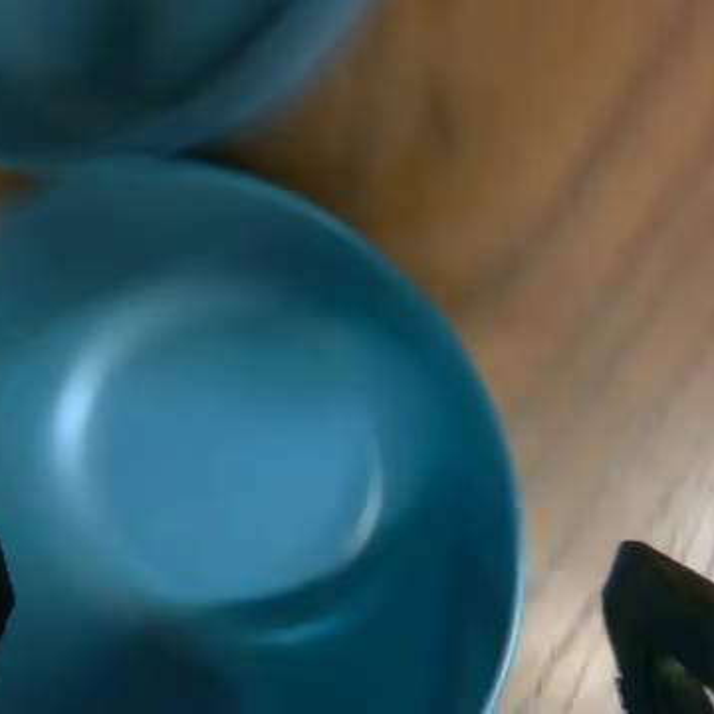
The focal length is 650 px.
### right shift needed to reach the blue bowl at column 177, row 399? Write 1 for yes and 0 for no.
0

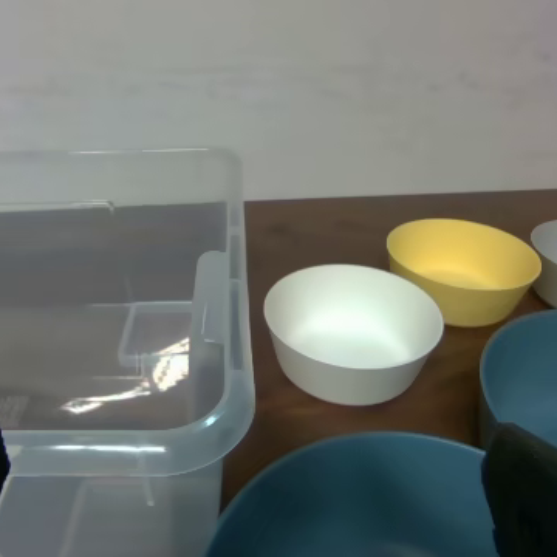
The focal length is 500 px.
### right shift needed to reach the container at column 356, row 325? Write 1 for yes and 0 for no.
1

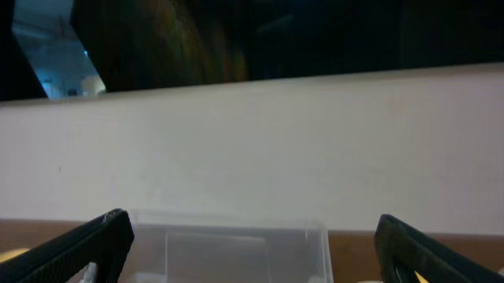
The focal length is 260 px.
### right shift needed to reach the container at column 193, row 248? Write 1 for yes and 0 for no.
0

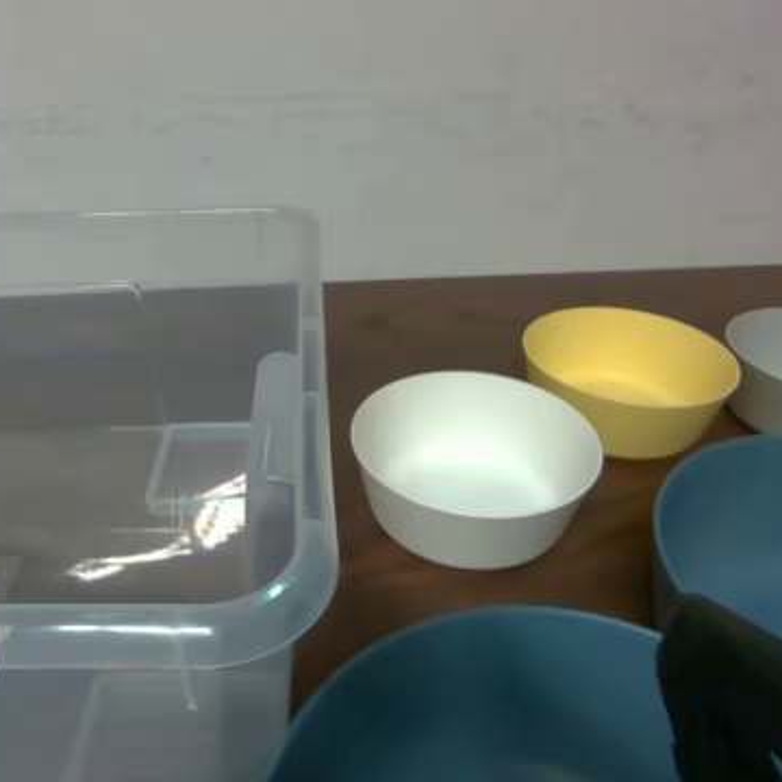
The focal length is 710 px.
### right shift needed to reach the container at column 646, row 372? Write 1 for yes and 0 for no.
1

